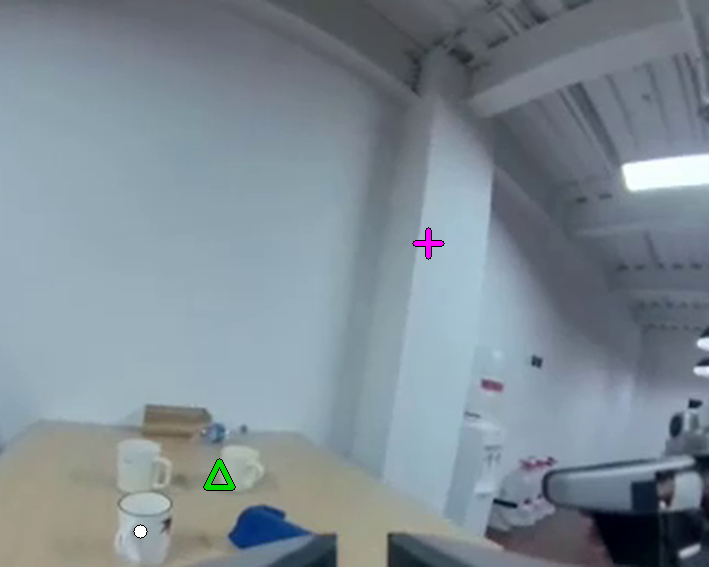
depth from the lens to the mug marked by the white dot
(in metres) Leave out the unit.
0.303

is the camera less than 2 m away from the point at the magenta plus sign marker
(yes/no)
Yes

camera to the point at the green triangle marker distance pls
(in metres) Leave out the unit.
0.691

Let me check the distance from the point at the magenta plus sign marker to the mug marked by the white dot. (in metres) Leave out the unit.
1.462

